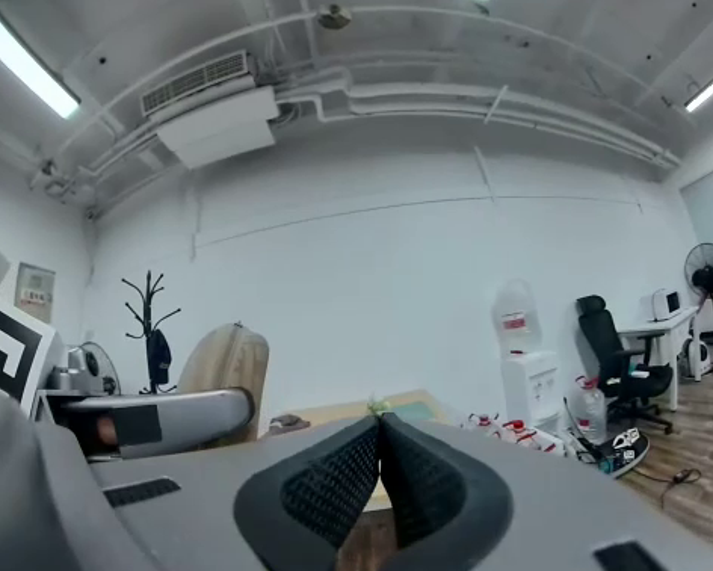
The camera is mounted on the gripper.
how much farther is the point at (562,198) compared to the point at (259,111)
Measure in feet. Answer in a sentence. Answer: I'd say 1.0 feet.
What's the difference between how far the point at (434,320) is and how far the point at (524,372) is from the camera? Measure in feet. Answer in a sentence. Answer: The point at (434,320) is farther by 1.4 feet.
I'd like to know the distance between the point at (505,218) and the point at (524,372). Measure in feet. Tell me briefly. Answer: About 4.5 feet apart.
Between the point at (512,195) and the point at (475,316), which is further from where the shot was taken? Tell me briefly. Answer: Looks like the point at (512,195).
